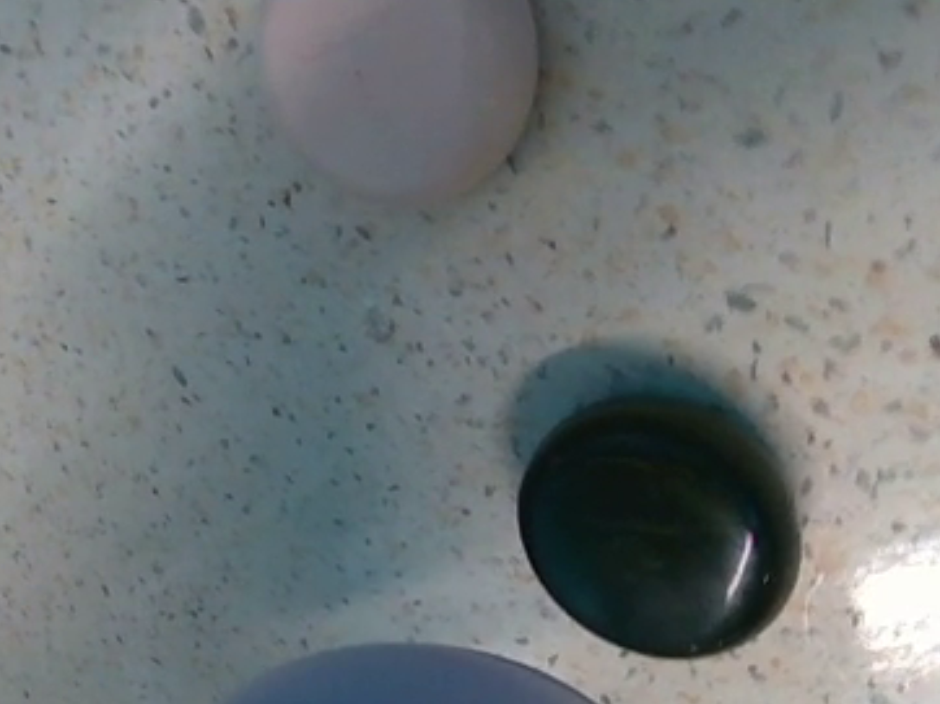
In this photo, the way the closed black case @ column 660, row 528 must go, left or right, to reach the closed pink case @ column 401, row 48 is left.
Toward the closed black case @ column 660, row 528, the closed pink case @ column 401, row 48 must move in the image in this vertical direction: down.
